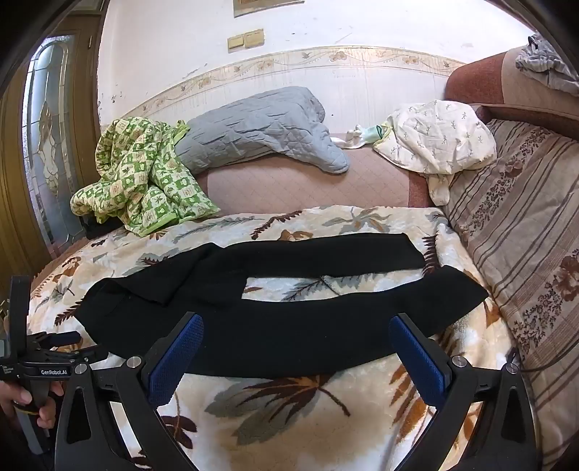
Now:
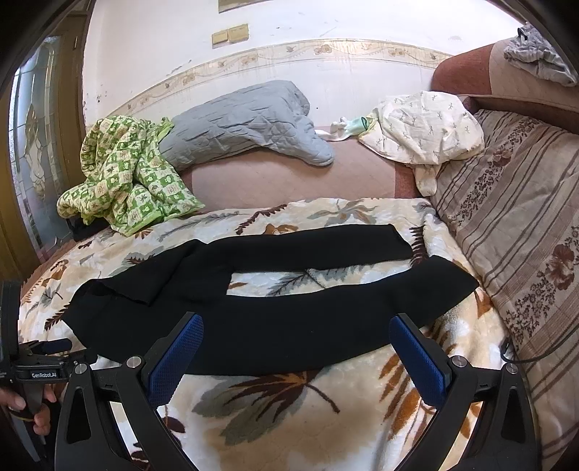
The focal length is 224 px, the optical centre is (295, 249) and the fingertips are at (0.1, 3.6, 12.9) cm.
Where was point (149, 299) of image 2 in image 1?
[164, 299]
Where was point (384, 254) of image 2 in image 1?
[397, 263]
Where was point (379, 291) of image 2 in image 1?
[391, 299]
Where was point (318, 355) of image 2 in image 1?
[328, 360]
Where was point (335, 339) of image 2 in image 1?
[348, 345]
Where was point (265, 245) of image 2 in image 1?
[280, 251]
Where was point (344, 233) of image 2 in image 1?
[358, 241]
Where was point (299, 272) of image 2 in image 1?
[314, 279]
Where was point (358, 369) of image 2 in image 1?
[369, 374]
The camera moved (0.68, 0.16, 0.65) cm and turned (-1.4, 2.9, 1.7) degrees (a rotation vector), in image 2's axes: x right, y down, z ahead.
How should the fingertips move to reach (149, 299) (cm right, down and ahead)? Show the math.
Match in image 1: (164, 299)
Lens distortion: too large to triangulate
Depth ≈ 27.9 cm
Right of the camera ≈ -21.8 cm
Down from the camera ≈ 7.4 cm
Offset = (right, down, depth) - fingertips = (-21.8, 7.4, 27.9) - (0.1, 3.6, 12.9) = (-21.9, 3.8, 15.0) cm
Between the fingers? no
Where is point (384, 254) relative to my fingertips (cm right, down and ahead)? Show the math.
Match in image 1: (397, 263)
Lens distortion: small
Without the rotation = (397, 263) rotated by (1.4, -2.9, -1.7) degrees = (384, 254)
Shift in x = 384 - 384 = 0 px, too small to triangulate
Depth ≈ 34.1 cm
Right of the camera ≈ 14.4 cm
Down from the camera ≈ 0.8 cm
Offset = (right, down, depth) - fingertips = (14.4, 0.8, 34.1) - (0.1, 3.6, 12.9) = (14.3, -2.8, 21.2) cm
Between the fingers? no
